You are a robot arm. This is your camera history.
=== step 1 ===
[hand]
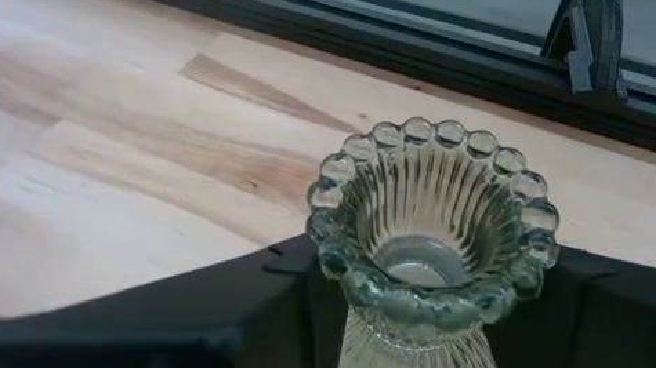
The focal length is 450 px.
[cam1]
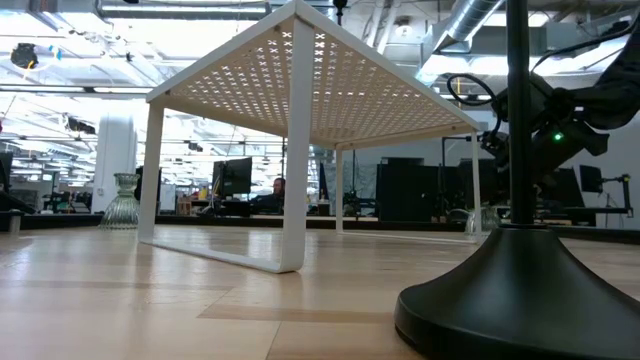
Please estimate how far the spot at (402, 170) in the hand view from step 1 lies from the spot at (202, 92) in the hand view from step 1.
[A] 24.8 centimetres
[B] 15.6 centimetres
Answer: B
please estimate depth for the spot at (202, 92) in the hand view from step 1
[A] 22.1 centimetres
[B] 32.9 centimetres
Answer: A
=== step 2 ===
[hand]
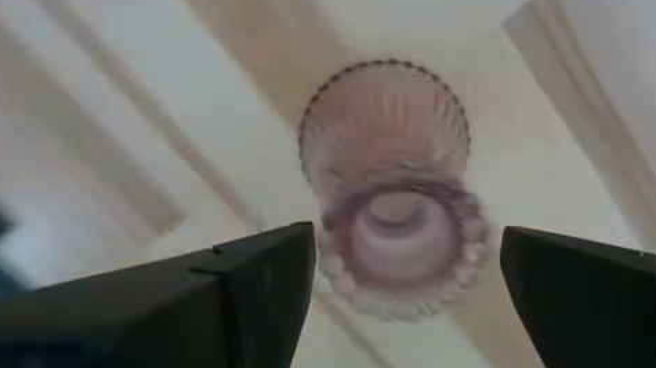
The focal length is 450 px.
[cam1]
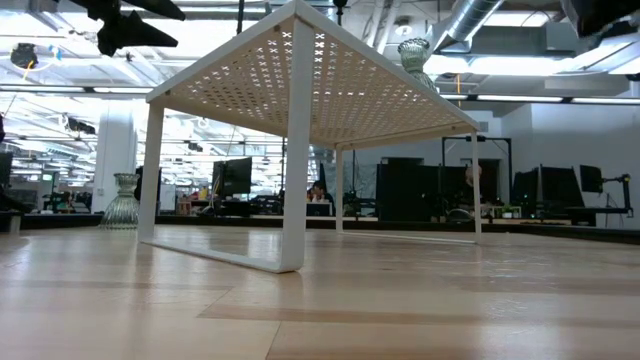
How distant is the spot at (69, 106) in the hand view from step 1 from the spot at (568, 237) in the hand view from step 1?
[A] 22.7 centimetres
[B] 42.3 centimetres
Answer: A
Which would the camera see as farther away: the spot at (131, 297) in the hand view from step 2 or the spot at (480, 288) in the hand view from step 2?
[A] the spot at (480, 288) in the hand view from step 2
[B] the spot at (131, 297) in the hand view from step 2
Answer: A
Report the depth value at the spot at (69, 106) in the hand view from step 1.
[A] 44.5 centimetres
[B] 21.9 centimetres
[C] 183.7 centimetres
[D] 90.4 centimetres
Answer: B
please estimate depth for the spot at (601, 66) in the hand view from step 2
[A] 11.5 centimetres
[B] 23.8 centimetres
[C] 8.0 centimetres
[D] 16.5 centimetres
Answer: D
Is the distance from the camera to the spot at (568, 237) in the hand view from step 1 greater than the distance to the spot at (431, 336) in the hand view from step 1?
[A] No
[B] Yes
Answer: B
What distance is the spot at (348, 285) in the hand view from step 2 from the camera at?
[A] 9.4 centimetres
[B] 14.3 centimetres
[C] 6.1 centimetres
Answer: A
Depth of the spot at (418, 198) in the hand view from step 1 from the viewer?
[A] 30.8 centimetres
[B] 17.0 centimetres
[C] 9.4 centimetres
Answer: C
